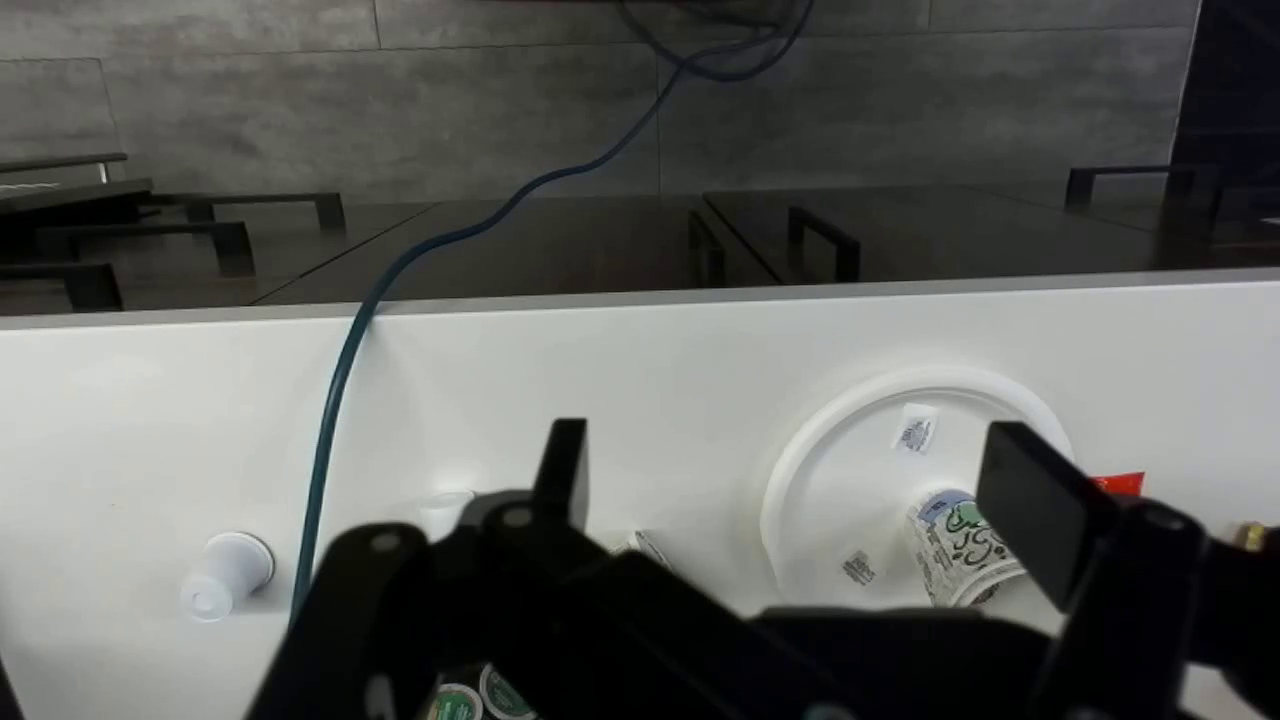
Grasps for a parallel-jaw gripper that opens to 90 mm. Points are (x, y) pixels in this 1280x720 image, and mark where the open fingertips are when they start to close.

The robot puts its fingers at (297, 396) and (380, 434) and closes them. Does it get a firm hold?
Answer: Yes

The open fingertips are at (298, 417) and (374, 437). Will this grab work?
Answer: Yes

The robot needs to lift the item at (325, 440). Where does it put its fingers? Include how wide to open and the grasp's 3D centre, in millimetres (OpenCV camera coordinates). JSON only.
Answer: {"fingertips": [[312, 427], [359, 436]], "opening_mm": 29, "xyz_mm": [-202, 45, 478]}

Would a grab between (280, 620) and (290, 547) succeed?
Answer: No

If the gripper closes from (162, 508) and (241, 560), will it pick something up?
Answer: No

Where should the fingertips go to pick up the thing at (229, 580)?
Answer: [[188, 549], [266, 598]]

